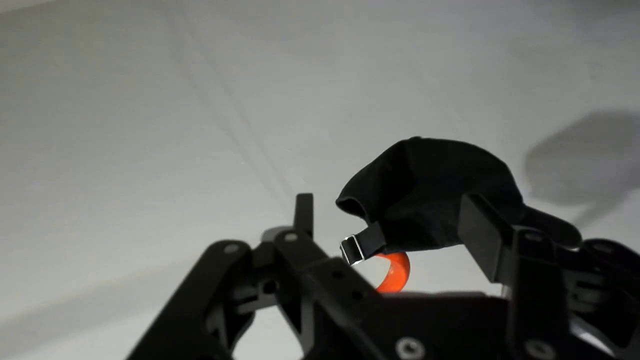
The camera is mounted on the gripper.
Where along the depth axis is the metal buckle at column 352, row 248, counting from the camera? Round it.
Approximately 29 cm.

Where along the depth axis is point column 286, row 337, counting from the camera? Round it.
Approximately 68 cm.

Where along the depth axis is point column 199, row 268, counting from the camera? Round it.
Approximately 10 cm.

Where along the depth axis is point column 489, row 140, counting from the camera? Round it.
Approximately 83 cm.

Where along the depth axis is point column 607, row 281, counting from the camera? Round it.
Approximately 11 cm.

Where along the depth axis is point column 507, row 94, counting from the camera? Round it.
Approximately 88 cm.

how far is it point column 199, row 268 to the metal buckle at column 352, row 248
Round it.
Approximately 20 cm.

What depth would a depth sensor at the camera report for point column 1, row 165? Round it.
Approximately 86 cm.

